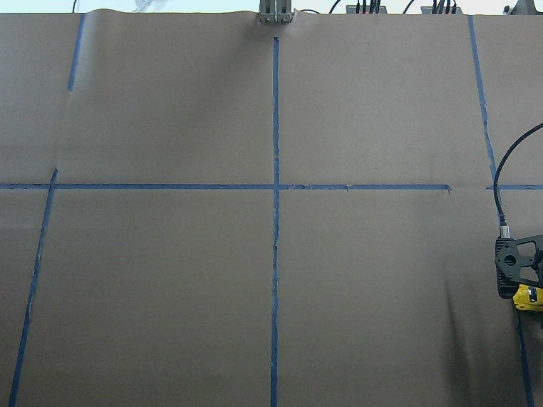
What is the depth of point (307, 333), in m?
0.80
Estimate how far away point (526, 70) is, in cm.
99.0
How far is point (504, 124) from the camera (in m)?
0.94
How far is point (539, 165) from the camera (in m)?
0.92
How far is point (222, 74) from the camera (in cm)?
98.2
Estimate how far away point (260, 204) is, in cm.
88.8
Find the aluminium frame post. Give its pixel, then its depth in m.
(276, 6), 0.991 m
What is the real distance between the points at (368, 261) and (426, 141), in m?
0.27
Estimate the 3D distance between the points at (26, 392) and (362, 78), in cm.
81.2
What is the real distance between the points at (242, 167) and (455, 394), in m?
0.53
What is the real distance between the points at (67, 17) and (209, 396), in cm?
82.4
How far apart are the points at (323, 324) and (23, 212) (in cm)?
55.9
